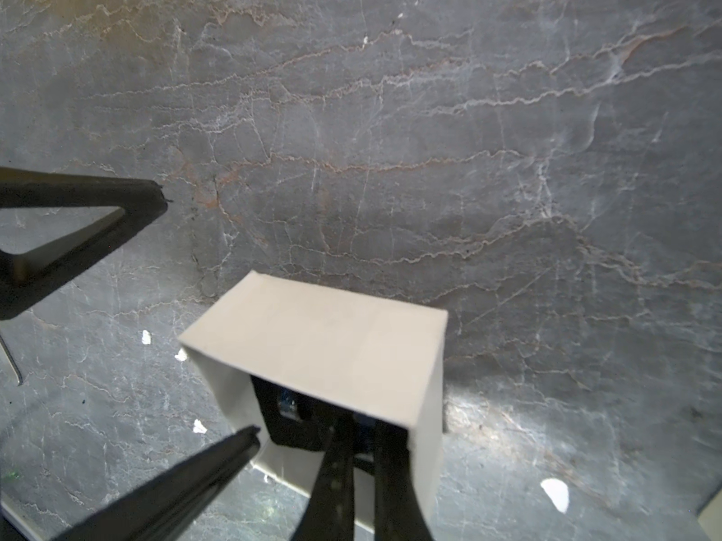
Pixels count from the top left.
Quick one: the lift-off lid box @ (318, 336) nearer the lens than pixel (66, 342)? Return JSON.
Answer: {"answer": true}
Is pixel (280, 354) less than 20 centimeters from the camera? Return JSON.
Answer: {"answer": true}
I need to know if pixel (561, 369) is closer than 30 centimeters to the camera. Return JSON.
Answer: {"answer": true}
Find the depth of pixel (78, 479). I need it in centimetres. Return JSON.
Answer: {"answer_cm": 22.6}
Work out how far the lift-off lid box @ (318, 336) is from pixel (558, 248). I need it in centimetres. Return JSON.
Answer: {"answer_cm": 8.8}
